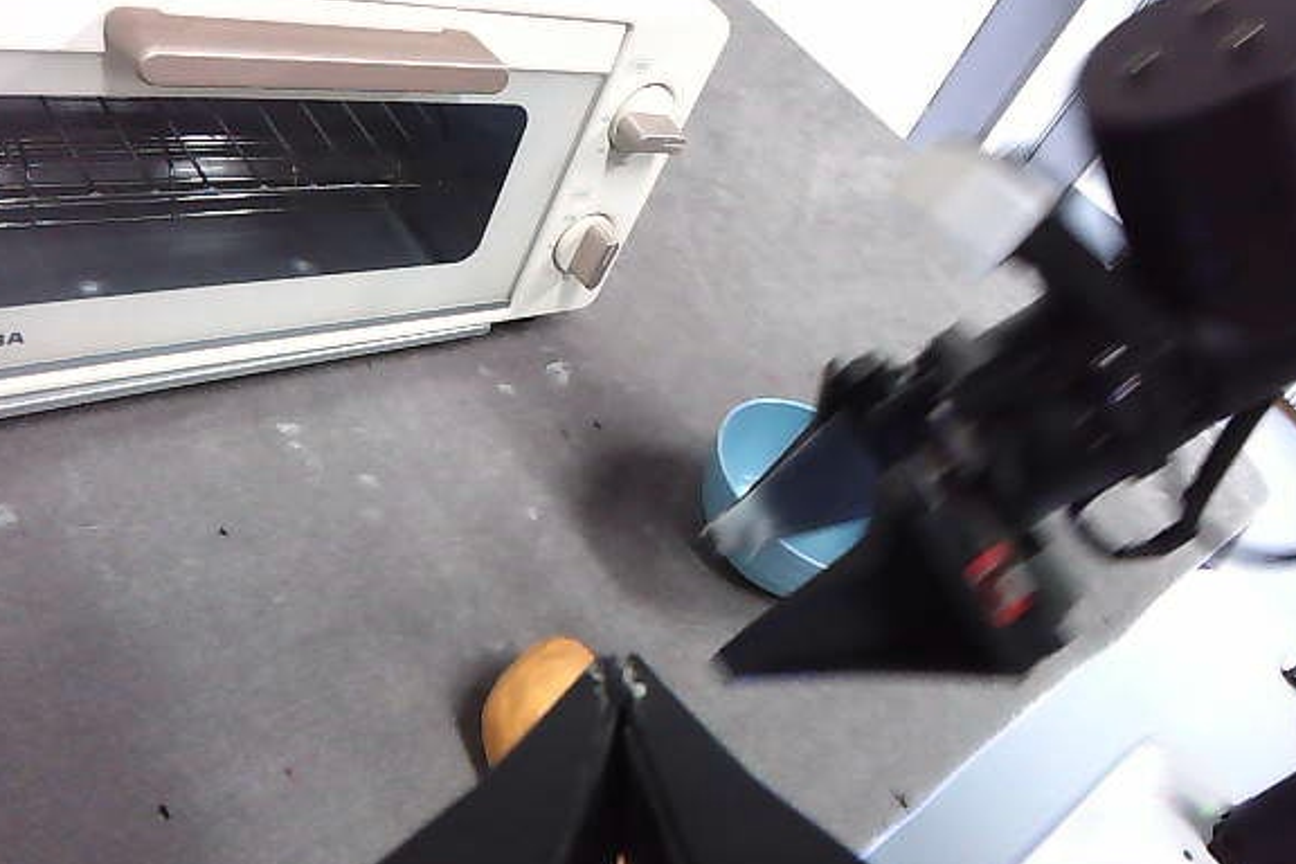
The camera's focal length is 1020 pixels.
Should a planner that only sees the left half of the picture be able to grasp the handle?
Yes

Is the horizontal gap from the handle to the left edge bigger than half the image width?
No

